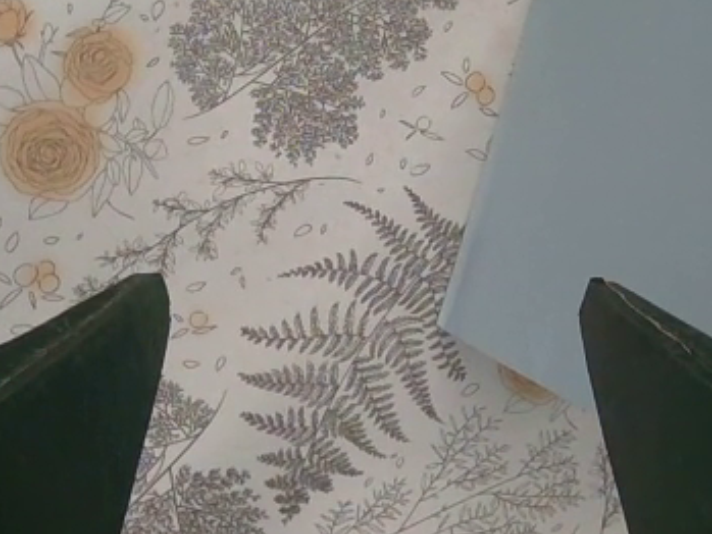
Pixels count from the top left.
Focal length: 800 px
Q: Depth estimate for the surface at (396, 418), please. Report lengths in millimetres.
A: Somewhere near 373 millimetres.
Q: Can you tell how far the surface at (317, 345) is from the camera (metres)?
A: 0.361 metres or so.
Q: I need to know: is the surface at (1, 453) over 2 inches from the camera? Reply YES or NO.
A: YES.
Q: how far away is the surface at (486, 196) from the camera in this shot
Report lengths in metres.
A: About 0.359 metres from the camera.
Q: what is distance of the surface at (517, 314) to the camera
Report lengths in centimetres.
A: Roughly 31.9 centimetres.
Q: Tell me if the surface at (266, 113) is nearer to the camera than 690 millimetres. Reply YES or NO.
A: YES.
